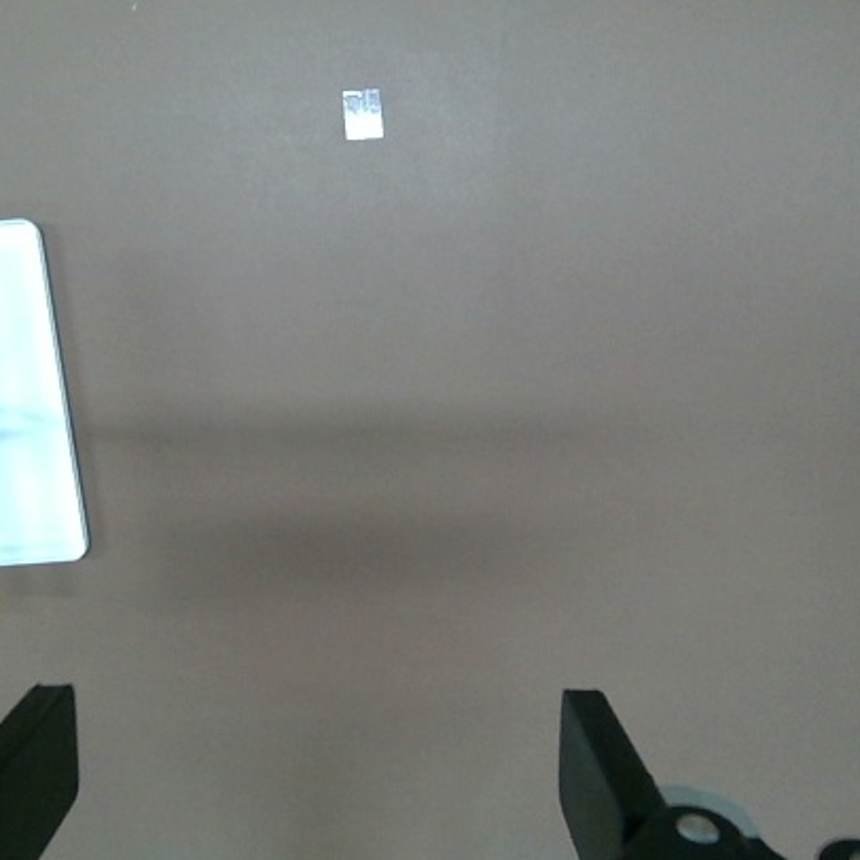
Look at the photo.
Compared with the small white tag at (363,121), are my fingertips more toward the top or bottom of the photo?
Bottom.
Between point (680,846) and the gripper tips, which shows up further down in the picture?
Point (680,846).
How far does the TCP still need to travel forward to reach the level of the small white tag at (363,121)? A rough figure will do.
16 in.
